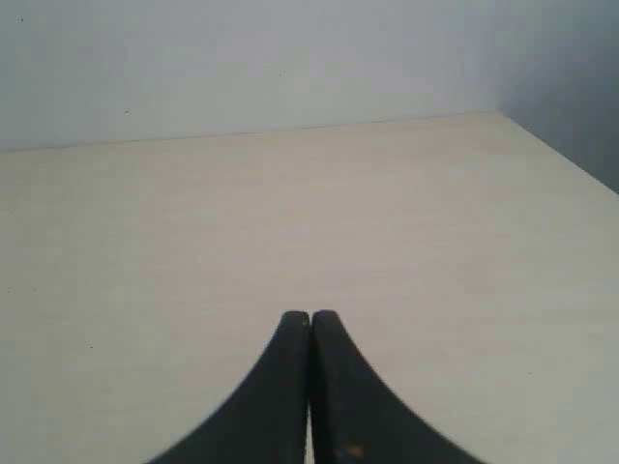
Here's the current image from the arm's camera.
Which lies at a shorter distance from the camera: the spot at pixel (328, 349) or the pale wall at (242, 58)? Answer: the spot at pixel (328, 349)
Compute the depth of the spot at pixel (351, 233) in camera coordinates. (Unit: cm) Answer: 45.8 centimetres
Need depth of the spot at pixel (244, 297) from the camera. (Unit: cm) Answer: 38.9 centimetres
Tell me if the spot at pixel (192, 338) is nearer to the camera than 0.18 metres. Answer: no
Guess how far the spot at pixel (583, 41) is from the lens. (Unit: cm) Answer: 65.1 centimetres
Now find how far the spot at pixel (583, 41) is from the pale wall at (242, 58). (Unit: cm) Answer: 46.0 centimetres
